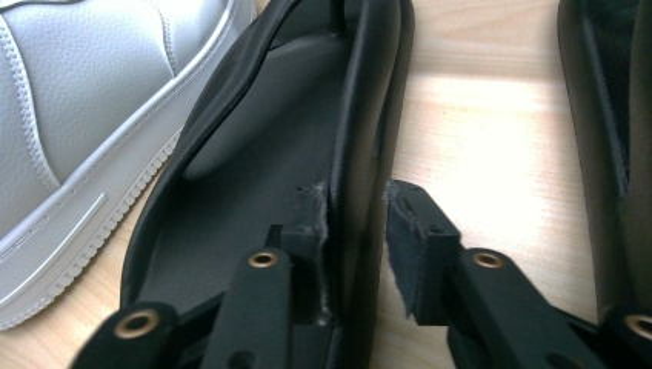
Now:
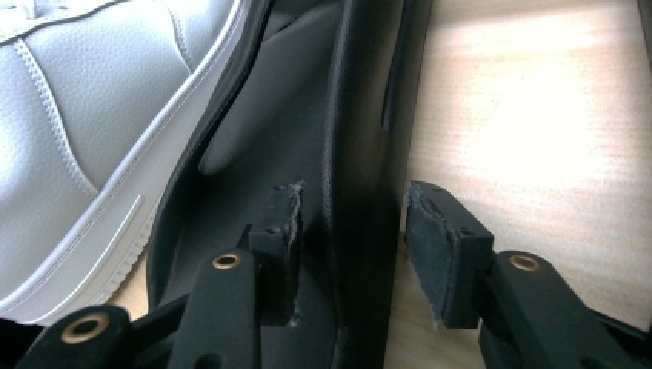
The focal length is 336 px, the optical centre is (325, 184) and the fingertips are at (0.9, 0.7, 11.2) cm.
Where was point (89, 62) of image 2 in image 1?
[72, 49]
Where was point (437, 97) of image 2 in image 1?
[411, 134]
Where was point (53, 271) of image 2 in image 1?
out of view
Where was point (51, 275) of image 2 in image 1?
out of view
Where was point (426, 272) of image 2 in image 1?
[400, 270]
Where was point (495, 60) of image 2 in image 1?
[460, 110]
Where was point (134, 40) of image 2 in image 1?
[121, 35]
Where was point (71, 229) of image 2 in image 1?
[22, 223]
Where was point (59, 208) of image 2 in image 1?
[13, 198]
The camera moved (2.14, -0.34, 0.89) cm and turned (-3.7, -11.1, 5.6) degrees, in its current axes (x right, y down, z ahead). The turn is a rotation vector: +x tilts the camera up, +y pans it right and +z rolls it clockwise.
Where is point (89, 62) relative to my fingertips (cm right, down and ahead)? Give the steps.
In image 1: (72, 49)
Lens distortion: small
Corrected for the turn = (72, 49) rotated by (3.7, 11.1, -5.6) degrees = (146, 61)
Disparity in x = 146 - 89 = 57 px
Pixels from centre = 146 - 325 = -179 px
Depth = (focal length * move right - pixels from centre * move ahead) / disparity = (336 * 2.14 - (-179) * 0.89) / 57 = (719.04 - (-159.31)) / 57 = 878.35 / 57 = 15.4 cm
Right of the camera = (x - centre x) * depth / focal length = (89 - 325) * 15.4 / 336 = -10.8 cm
Down from the camera = (y - centre y) * depth / focal length = (62 - 184) * 15.4 / 336 = -5.6 cm
From the fingertips = (right, down, depth) - fingertips = (-10.8, -5.6, 15.4) - (0.9, 0.7, 11.2) = (-11.7, -6.3, 4.2) cm
Between the fingers? no
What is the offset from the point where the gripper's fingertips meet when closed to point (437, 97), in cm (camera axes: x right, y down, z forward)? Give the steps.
In image 1: (411, 134)
Lens distortion: small
Corrected for the turn = (411, 134) rotated by (3.7, 11.1, -5.6) degrees = (479, 95)
Disparity in x = 479 - 437 = 42 px
Pixels from centre = 479 - 325 = 154 px
Depth = (focal length * move right - pixels from centre * move ahead) / disparity = (336 * 2.14 - 154 * 0.89) / 42 = (719.04 - 137.06) / 42 = 581.98 / 42 = 13.9 cm
Right of the camera = (x - centre x) * depth / focal length = (437 - 325) * 13.9 / 336 = 4.6 cm
Down from the camera = (y - centre y) * depth / focal length = (97 - 184) * 13.9 / 336 = -3.6 cm
From the fingertips = (right, down, depth) - fingertips = (4.6, -3.6, 13.9) - (0.9, 0.7, 11.2) = (3.7, -4.3, 2.7) cm
Between the fingers? no
